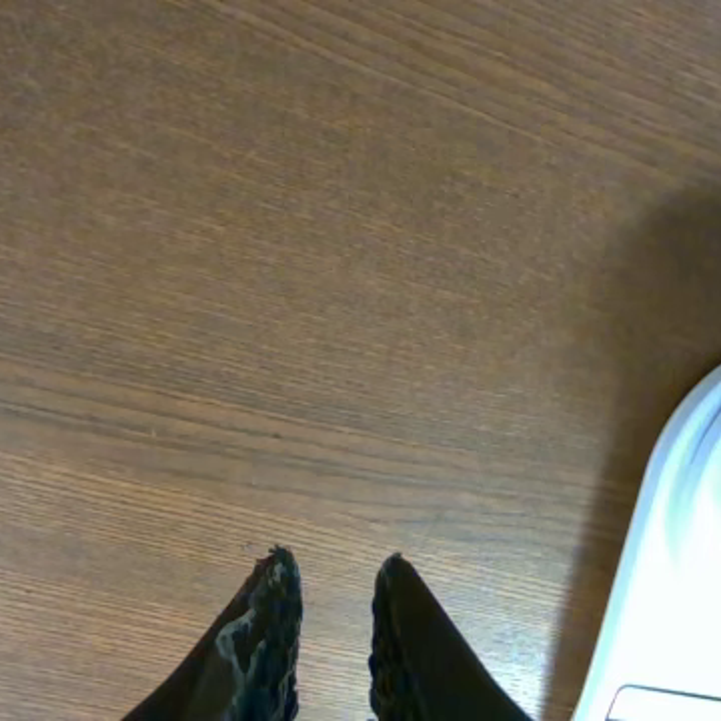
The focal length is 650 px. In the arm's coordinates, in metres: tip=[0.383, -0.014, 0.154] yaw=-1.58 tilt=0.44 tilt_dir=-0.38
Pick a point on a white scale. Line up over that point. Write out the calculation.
White scale: pixel (697, 657)
Going straight down, the gripper lands at: (275, 427)
Error right in the picture ≈ 0.176 m
Error up in the picture ≈ -0.098 m
Picture right, in the arm's axes = (cos(yaw), sin(yaw)) = (cos(-1.58), sin(-1.58)) = (-0.009, -1.000)
Picture up, in the arm's axes = (-sin(yaw), cos(yaw)) = (1.000, -0.009)
Move = error right × picture right + error up × picture up = 0.176 × (-0.009, -1.000) + (-0.098) × (1.000, -0.009) = (-0.100, -0.175) m
Goal = tip + move = (0.383, -0.014) + (-0.100, -0.175) = (0.283, -0.189) m
Length of the move = √((-0.100)² + (-0.175)²) = 0.202 m
Lined up already (within 0.02 m)? 0.202 ≥ 0.02, so no
